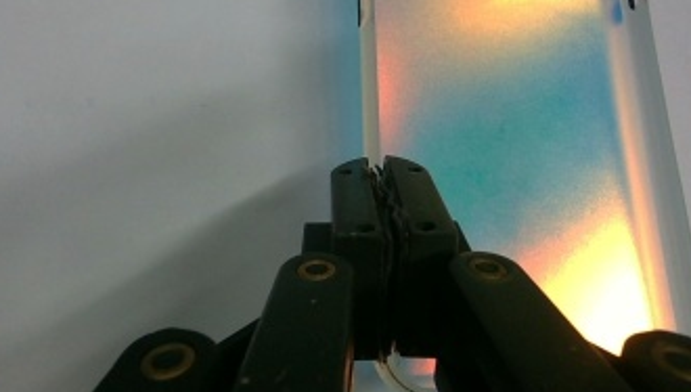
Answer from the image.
Need depth of point 673,300 from the camera. Answer in millimetres.
133 millimeters
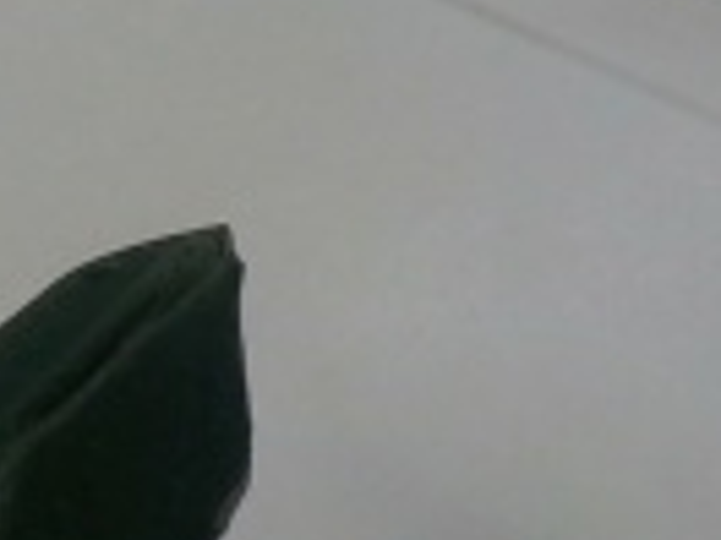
Need depth of point 308,133 from the camera. Answer in millimetres.
252 millimeters
